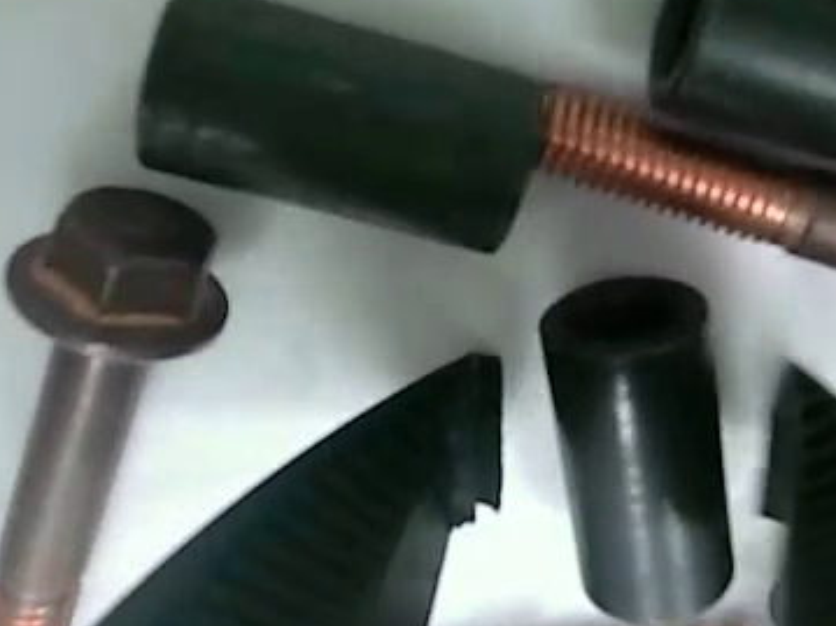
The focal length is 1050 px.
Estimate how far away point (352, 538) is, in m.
0.096
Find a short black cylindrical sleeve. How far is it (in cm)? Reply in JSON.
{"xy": [636, 489], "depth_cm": 10.5}
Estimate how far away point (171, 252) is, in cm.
9.7
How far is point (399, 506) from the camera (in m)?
0.100
